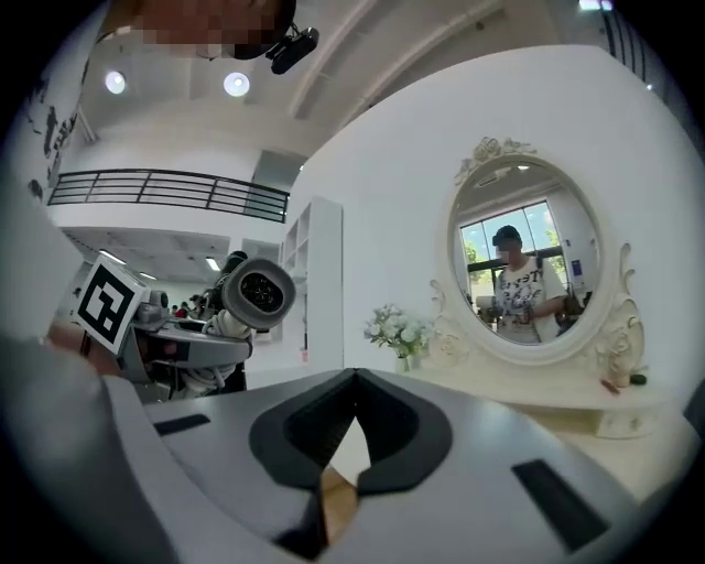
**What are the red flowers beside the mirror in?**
The flowers beside the mirror are white, not red, and they are in a vase.

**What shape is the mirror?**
Oval

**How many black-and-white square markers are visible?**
One

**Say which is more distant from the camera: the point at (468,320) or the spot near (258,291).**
The point at (468,320)

